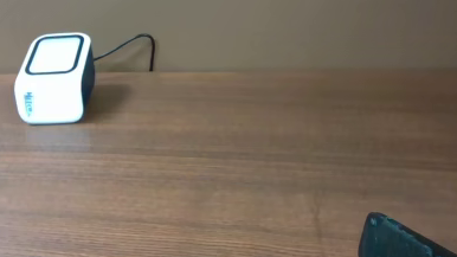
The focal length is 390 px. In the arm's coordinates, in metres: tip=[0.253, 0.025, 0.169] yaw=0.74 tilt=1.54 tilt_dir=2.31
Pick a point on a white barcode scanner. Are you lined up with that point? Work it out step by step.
White barcode scanner: pixel (56, 74)
Spot straight below the gripper: below the picture
Gap right in the picture ~ -0.162 m
Gap up in the picture ~ 0.381 m
Picture right, in the arm's axes = (cos(yaw), sin(yaw)) = (cos(0.74), sin(0.74)) = (0.738, 0.674)
Picture up, in the arm's axes = (-sin(yaw), cos(yaw)) = (-0.674, 0.738)
Move = gap right * picture right + gap up * picture up = -0.162 * (0.738, 0.674) + 0.381 * (-0.674, 0.738) = (-0.376, 0.172) m
Goal = tip + move = (0.253, 0.025) + (-0.376, 0.172) = (-0.123, 0.197) m
Length of the move = sqrt((-0.376)**2 + 0.172**2) = 0.413 m
Lined up (within 0.02 m)? 0.413 >= 0.02, so no
